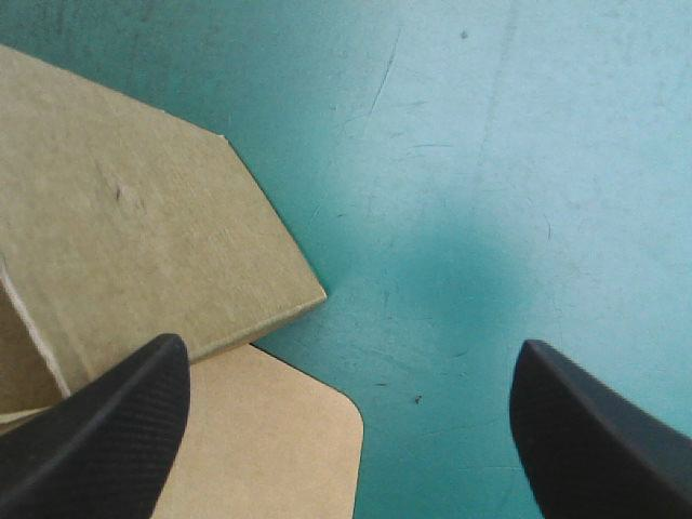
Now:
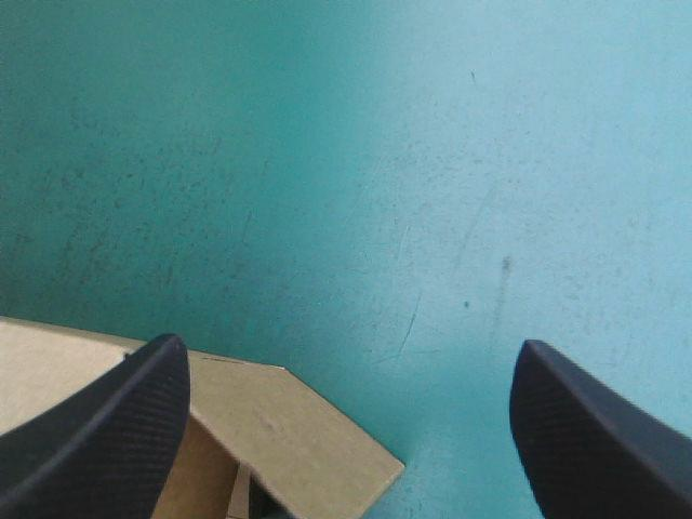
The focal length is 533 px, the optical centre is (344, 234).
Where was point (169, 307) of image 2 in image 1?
[63, 65]
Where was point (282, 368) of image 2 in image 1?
[219, 136]
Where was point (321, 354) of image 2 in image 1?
[270, 116]
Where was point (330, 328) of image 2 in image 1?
[280, 81]
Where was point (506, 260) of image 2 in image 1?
out of view
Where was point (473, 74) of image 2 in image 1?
out of view
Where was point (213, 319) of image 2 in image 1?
[123, 78]
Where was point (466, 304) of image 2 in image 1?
[466, 34]
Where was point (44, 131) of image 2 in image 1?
out of view
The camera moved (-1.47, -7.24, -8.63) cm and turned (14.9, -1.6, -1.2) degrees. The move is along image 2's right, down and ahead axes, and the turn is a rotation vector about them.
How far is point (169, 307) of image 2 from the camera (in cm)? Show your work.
In image 1: (63, 65)
Lens distortion: small
Without the rotation = (63, 65) rotated by (-14.9, 1.6, 1.2) degrees = (96, 205)
Shift in y = 205 - 307 = -102 px
Pixels from centre = 205 - 234 = -29 px
Depth = (focal length * move down - pixels from centre * move ahead) / shift = (533 * (-7.24) - (-29) * (-8.63)) / (-102) = (-3858.92 - 250.27) / (-102) = -4109.19 / (-102) = 40.3 cm
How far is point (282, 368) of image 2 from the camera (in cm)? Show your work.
In image 1: (219, 136)
Lens distortion: small
Without the rotation = (219, 136) rotated by (-14.9, 1.6, 1.2) degrees = (237, 274)
Shift in y = 274 - 368 = -94 px
Pixels from centre = 274 - 234 = 40 px
Depth = (focal length * move down - pixels from centre * move ahead) / shift = (533 * (-7.24) - 40 * (-8.63)) / (-94) = (-3858.92 - (-345.2)) / (-94) = -3513.72 / (-94) = 37.4 cm
